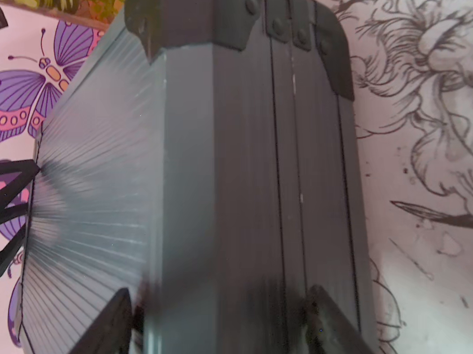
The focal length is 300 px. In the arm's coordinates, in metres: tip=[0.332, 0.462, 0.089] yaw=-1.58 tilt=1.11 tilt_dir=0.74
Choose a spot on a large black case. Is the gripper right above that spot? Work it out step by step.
Large black case: pixel (197, 201)
Going straight down, the gripper lands at: (220, 307)
Error right in the image ~ 0.017 m, ignoring height (the point only appears left of the landing spot because of the viewpoint)
Error up in the image ~ 0.029 m
Image right, in the arm's axes = (cos(yaw), sin(yaw)) = (cos(-1.58), sin(-1.58)) = (-0.009, -1.000)
Image up, in the arm's axes = (-sin(yaw), cos(yaw)) = (1.000, -0.009)
Move = error right * image right + error up * image up = 0.017 * (-0.009, -1.000) + 0.029 * (1.000, -0.009) = (0.029, -0.017) m
New position = tip + move = (0.332, 0.462) + (0.029, -0.017) = (0.361, 0.445) m
Length of the move = sqrt(0.029**2 + (-0.017)**2) = 0.034 m
Lined up (within 0.02 m)? 0.034 >= 0.02, so no
